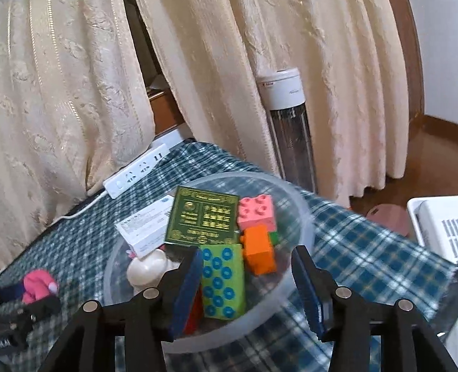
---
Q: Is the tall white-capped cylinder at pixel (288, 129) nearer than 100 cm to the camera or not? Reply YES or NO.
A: YES
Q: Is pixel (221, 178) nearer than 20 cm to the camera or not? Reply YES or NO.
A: NO
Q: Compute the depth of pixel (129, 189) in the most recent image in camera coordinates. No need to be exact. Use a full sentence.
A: From where the picture was taken, pixel (129, 189) in the most recent image is about 47 cm away.
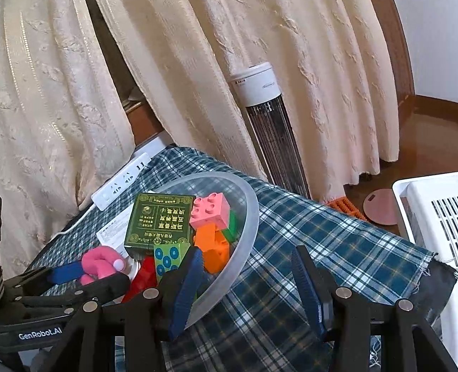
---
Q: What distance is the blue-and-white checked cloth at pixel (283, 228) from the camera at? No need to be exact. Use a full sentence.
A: The distance from the camera to the blue-and-white checked cloth at pixel (283, 228) is 19 cm.
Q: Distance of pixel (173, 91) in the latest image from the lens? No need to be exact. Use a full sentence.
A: Along the camera's viewing axis, pixel (173, 91) in the latest image is 56 cm out.
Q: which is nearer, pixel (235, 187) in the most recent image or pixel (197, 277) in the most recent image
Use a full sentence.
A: Weighing pixel (235, 187) in the most recent image against pixel (197, 277) in the most recent image for camera distance, the nearer is pixel (197, 277) in the most recent image.
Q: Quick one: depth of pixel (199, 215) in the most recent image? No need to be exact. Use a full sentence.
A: Pixel (199, 215) in the most recent image appears at a camera distance of 20 cm.
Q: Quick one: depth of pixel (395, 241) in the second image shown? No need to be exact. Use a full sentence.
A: The camera sees pixel (395, 241) in the second image shown at a depth of 12 cm.
